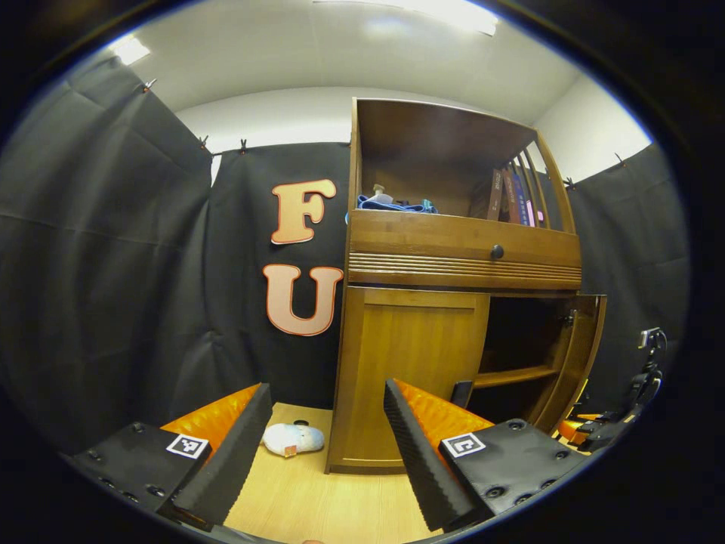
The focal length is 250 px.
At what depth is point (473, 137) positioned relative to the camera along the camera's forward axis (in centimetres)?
62.8

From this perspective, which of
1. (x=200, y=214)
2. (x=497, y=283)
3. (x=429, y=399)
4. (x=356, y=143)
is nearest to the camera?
(x=429, y=399)

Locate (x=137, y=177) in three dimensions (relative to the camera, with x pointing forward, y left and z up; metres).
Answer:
(0.460, 0.709, 0.362)

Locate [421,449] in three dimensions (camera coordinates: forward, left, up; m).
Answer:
(0.071, -0.028, -0.081)

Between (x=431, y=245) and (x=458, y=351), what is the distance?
0.781ft

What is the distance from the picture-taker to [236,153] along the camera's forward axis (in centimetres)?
100.5

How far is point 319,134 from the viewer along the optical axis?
1.083m

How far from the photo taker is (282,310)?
919mm

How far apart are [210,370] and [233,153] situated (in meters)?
1.228

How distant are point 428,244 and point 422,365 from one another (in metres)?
0.258

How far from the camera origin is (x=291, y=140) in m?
1.076

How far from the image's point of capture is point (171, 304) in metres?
0.694

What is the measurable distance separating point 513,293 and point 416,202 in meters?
0.554

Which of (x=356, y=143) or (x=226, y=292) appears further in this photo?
(x=226, y=292)

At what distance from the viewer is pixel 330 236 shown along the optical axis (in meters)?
0.934

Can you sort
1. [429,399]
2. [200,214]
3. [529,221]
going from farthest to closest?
[200,214] → [529,221] → [429,399]

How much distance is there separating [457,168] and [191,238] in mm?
1146

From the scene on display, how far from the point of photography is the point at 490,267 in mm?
411

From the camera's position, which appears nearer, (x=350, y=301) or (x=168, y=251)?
(x=350, y=301)

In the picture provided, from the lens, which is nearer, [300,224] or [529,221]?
[529,221]

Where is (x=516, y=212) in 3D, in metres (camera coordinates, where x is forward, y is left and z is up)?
(0.621, -0.488, 0.205)

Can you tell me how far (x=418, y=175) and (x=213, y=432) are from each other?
95.5 cm

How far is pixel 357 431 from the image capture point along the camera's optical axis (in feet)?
1.374
